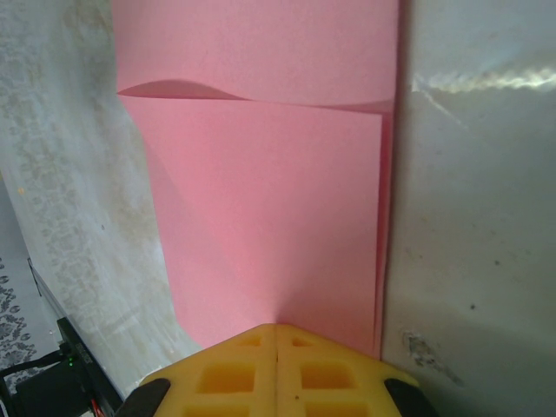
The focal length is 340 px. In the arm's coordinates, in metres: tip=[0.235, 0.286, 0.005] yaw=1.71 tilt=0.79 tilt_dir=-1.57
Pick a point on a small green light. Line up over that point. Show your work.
Small green light: at (70, 363)
Going straight down, the gripper lands at: (282, 339)
Offset right in the image ≈ -0.298 m
Offset up in the image ≈ -0.204 m
Image right, in the arm's axes = (cos(yaw), sin(yaw)) = (cos(1.71), sin(1.71)) = (-0.139, 0.990)
Image up, in the arm's axes = (-sin(yaw), cos(yaw)) = (-0.990, -0.139)
Move = offset right · image right + offset up · image up = -0.298 · (-0.139, 0.990) + (-0.204) · (-0.990, -0.139) = (0.243, -0.267) m
Target = tip + move = (0.235, 0.286) + (0.243, -0.267) = (0.478, 0.019) m
Length of the move = √(0.243² + (-0.267)²) = 0.361 m
Lined up to begin with (within 0.02 m)? 0.361 ≥ 0.02, so no
